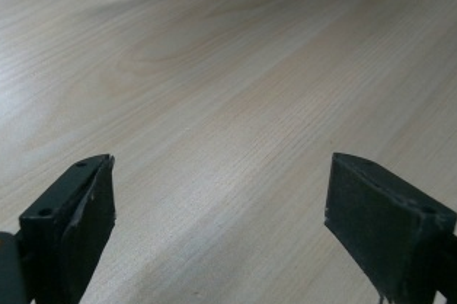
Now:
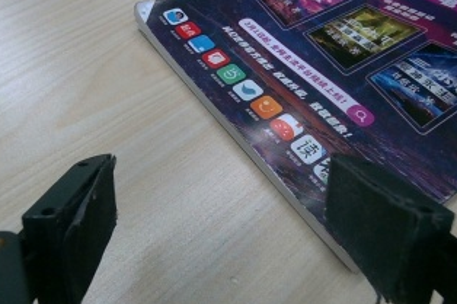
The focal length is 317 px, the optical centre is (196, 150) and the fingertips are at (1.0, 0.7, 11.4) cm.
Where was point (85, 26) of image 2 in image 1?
[53, 49]
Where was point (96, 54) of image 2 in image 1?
[65, 76]
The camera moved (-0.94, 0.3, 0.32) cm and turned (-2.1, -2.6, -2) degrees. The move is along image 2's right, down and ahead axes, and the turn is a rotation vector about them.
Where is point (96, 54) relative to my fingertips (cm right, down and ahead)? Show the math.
Match in image 1: (65, 76)
Lens distortion: small
With the camera's turn undone = (65, 76) rotated by (2.1, 2.6, 2) degrees = (83, 61)
Parallax in x = 83 - 96 = -13 px
Pixels from centre = 83 - 196 = -113 px
Depth = (focal length * move right - pixels from centre * move ahead) / parallax = (317 * (-0.94) - (-113) * 0.32) / (-13) = (-297.98 - (-36.16)) / (-13) = -261.82 / (-13) = 20.1 cm
Right of the camera = (x - centre x) * depth / focal length = (96 - 196) * 20.1 / 317 = -6.3 cm
Down from the camera = (y - centre y) * depth / focal length = (54 - 150) * 20.1 / 317 = -6.1 cm
From the fingertips = (right, down, depth) - fingertips = (-6.3, -6.1, 20.1) - (1.0, 0.7, 11.4) = (-7.3, -6.8, 8.7) cm
Is that point where the fingertips would close? no
